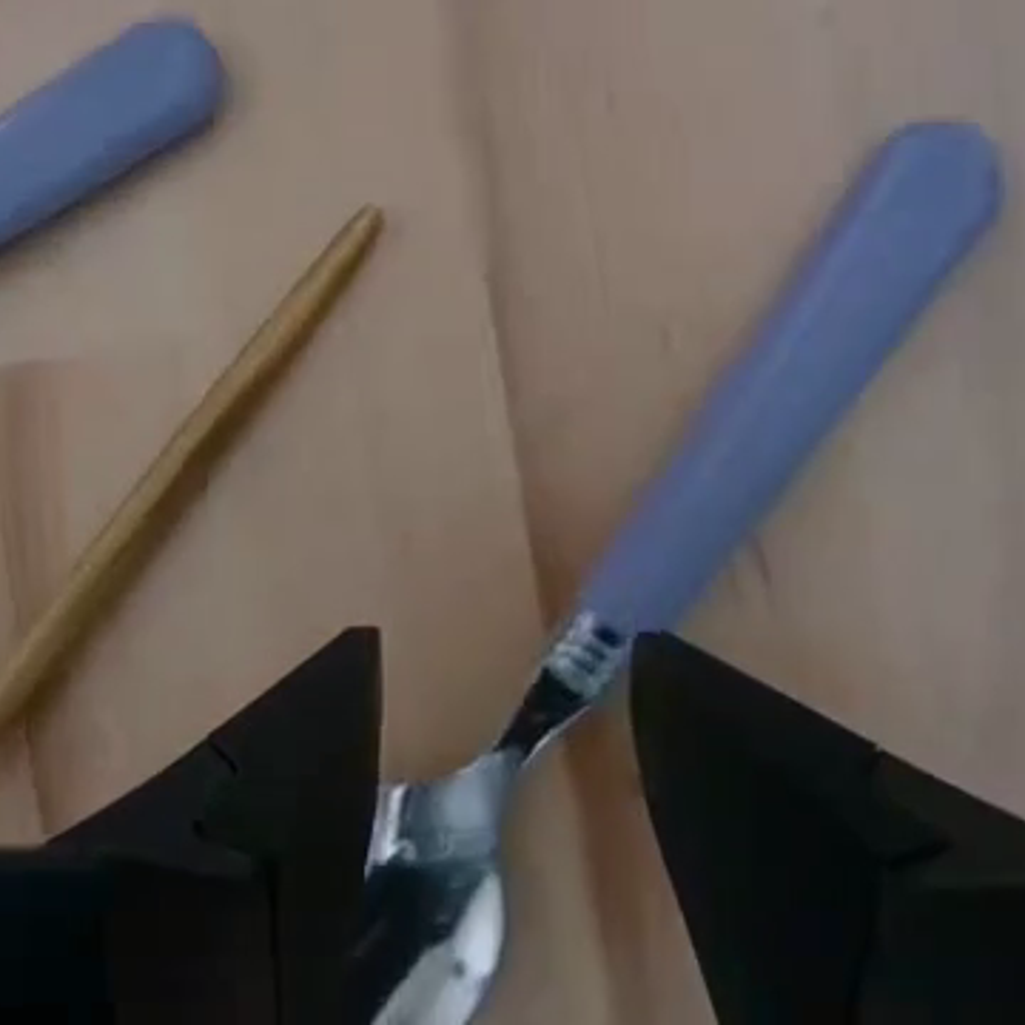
The pale lavender handle at [923, 200] is approximately 0.6 inches in width.
The camera is separated from the pale lavender handle at [923, 200] by 5.1 inches.
The silver lilac-handled spoon at [138, 95] sits 5.5 inches from the camera.
As the crow flies, the pale lavender handle at [923, 200] to the silver lilac-handled spoon at [138, 95] is 4.6 inches.
The longest measurement of the pale lavender handle at [923, 200] is around 3.5 inches.
